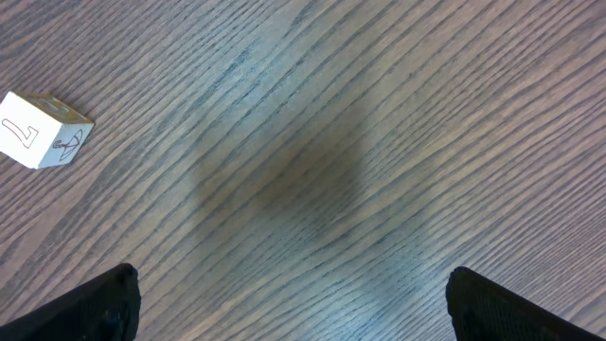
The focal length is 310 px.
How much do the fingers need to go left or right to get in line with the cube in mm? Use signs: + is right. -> -133
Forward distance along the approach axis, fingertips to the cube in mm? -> 80
